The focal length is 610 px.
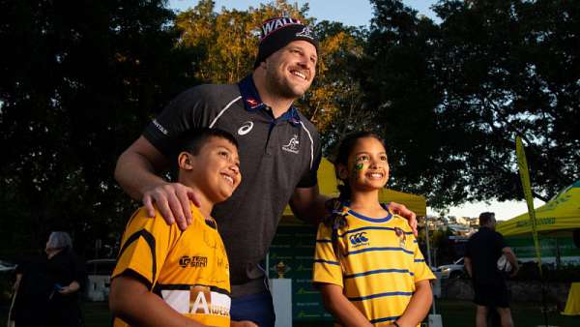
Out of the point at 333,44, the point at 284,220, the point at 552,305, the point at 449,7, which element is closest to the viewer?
the point at 284,220

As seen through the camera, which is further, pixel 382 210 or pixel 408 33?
pixel 408 33

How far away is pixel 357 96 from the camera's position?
30469 millimetres

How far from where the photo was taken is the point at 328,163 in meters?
13.5

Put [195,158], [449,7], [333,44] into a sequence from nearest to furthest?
[195,158] < [449,7] < [333,44]

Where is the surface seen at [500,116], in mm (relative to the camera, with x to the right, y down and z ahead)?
(7870, -1755, 23016)

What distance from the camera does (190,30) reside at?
96.2ft

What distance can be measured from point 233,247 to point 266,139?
52 cm

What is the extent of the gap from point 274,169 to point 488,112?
21.4m

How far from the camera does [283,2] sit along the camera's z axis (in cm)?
3038

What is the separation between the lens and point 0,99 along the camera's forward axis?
1391 cm

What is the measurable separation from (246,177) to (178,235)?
2.15 feet

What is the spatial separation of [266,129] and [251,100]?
158mm

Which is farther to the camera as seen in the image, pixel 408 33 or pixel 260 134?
pixel 408 33

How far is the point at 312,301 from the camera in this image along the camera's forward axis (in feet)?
47.7

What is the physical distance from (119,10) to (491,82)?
13.3 metres

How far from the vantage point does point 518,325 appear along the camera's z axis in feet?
44.2

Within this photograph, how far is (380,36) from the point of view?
2522 centimetres

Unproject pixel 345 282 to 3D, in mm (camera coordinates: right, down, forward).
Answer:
(273, 586, 3018)

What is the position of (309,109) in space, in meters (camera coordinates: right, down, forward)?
(0.96, -2.61, 29.92)

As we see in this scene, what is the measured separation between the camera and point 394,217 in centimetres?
318

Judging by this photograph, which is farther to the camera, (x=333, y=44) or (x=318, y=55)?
(x=333, y=44)

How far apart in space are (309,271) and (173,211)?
12.8 meters
